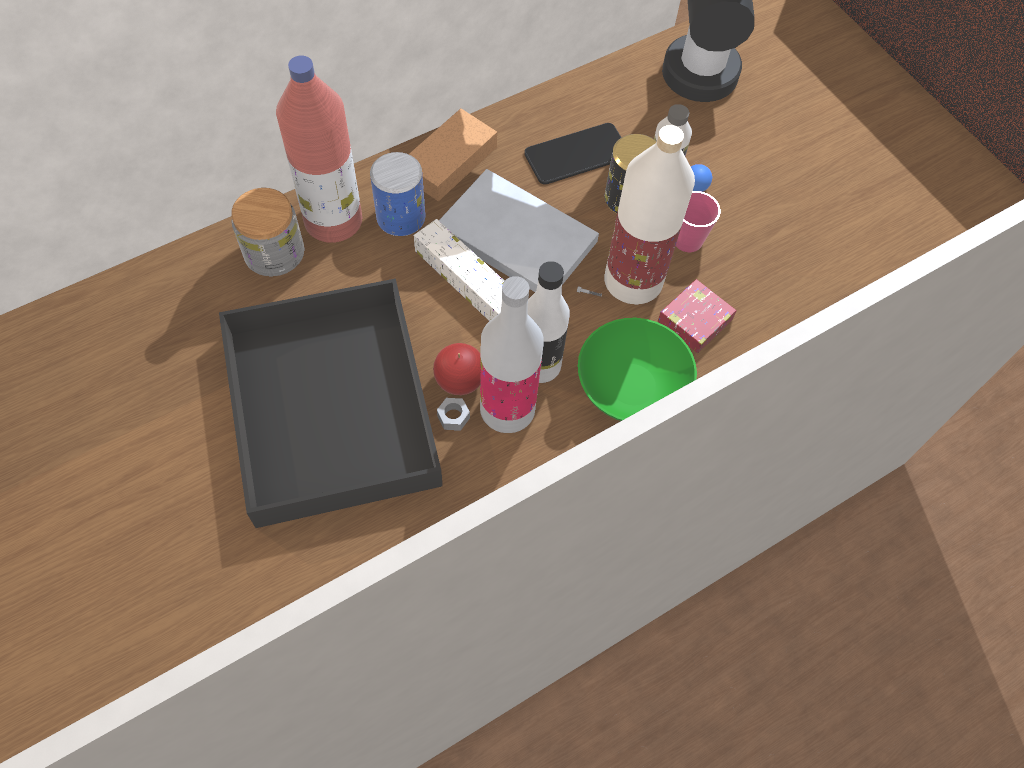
Input: I'd like the distance from the camera to the bin at (x=327, y=403).
Output: The estimated depth of the bin at (x=327, y=403) from the camera is 1.33 meters.
Input: What's the range from the camera to the jar at (x=267, y=231)?
Output: The jar at (x=267, y=231) lies at roughly 1.33 meters from the camera.
Input: I'd like the distance from the camera to the ball at (x=701, y=177).
Output: The camera's distance to the ball at (x=701, y=177) comes out to 1.49 meters.
Input: Measure the jar at (x=267, y=231) to the bin at (x=327, y=403), straight line.
Output: Straight-line distance, the jar at (x=267, y=231) to the bin at (x=327, y=403): 0.25 meters.
Input: the bottle at (x=550, y=318) vs the point at (x=651, y=22), which is further away
Output: Comparing the point at (x=651, y=22) and the bottle at (x=550, y=318), the more distant object is the point at (x=651, y=22).
Input: Is it more than 1 meter from the camera to the point at (x=622, y=324)?
Output: Yes
